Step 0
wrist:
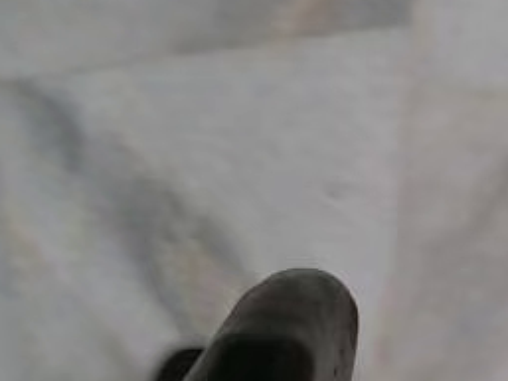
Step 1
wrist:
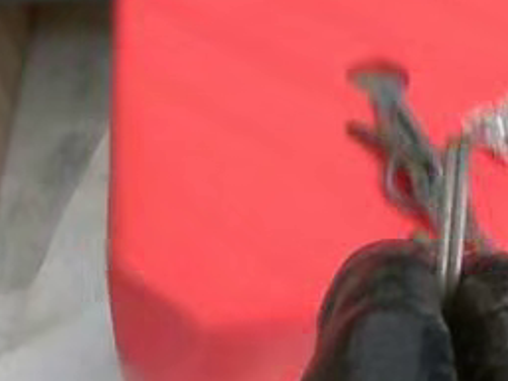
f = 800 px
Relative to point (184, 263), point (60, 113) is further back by 29.2 in.
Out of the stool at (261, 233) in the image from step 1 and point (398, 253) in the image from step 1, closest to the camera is point (398, 253) in the image from step 1.
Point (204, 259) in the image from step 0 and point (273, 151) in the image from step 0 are 4.1 in apart.
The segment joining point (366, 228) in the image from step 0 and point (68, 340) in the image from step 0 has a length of 9.9 in.
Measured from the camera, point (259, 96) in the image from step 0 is 26.6 in away.
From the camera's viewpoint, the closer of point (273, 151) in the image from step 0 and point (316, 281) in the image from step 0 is point (316, 281) in the image from step 0.
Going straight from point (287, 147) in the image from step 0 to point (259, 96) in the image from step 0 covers 1.9 in.
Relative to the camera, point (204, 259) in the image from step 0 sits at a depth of 25.8 in.
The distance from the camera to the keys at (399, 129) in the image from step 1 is 14.1 in.
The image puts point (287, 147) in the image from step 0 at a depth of 26.2 in.
